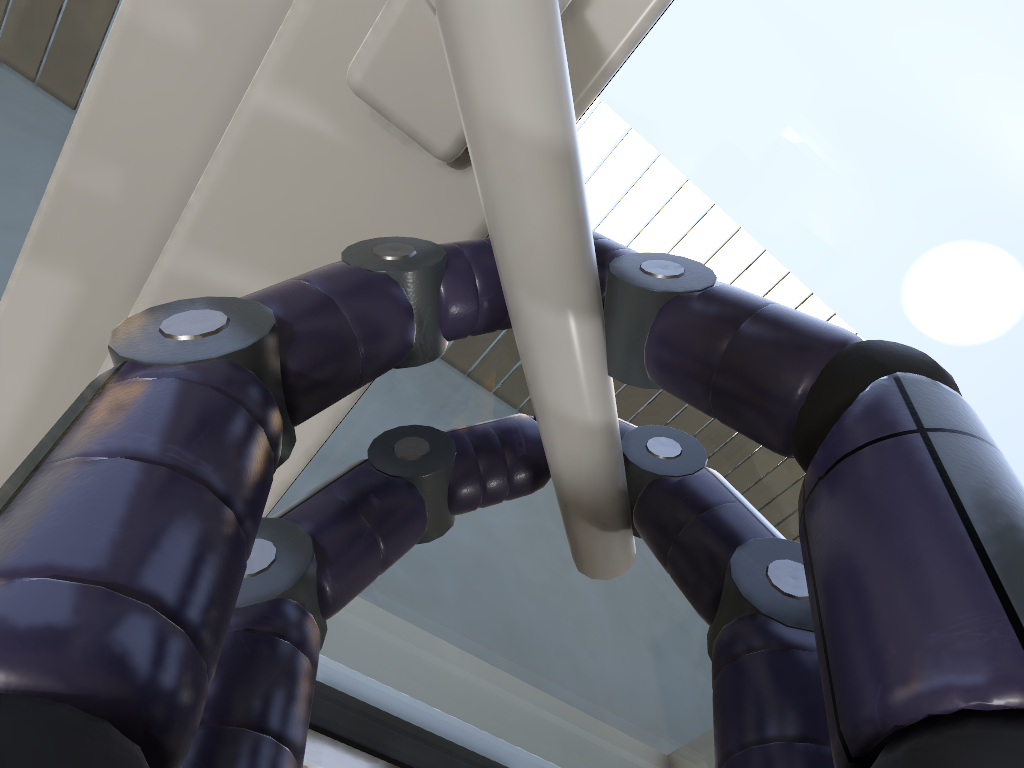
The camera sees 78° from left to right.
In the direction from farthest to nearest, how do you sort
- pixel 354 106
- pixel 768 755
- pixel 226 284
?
pixel 226 284 > pixel 354 106 > pixel 768 755

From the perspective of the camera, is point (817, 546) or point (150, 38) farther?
point (150, 38)

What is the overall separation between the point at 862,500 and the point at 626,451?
0.078 metres

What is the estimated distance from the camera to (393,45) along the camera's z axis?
0.124 m

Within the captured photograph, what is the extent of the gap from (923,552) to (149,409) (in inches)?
3.00

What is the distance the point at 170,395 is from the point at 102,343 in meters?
0.154

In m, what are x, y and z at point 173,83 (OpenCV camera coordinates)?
(-0.084, -0.075, 0.159)

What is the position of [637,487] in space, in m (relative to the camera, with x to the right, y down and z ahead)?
(0.027, 0.023, 0.140)

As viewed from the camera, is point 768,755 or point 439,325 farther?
point 439,325

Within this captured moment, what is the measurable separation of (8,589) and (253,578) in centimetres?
6.2

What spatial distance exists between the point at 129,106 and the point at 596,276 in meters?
0.133

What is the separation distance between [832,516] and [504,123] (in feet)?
0.222

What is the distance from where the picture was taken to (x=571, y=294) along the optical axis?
0.349 ft

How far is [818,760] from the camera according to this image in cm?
8.3

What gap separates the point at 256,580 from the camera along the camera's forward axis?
0.106 m

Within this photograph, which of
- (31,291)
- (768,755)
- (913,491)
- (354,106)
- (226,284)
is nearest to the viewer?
(913,491)

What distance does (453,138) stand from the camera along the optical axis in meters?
0.133

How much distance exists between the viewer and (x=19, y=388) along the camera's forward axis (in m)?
0.205

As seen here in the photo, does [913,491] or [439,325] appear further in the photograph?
[439,325]

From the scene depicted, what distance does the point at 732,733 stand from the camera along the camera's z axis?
0.302 ft

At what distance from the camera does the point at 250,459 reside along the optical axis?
0.073 metres

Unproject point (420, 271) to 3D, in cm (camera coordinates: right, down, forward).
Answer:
(-1.6, -2.0, 11.2)

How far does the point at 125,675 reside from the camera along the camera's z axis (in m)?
0.046
